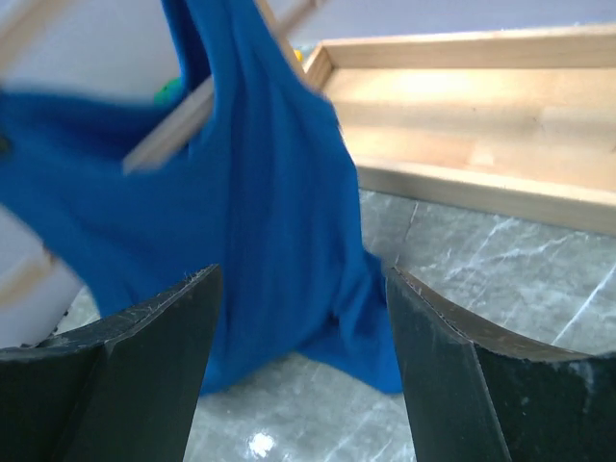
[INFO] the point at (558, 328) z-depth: 34.0 centimeters.
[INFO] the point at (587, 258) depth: 35.9 centimeters.
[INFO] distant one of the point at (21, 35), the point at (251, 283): The point at (21, 35).
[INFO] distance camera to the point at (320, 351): 40.4 centimeters.
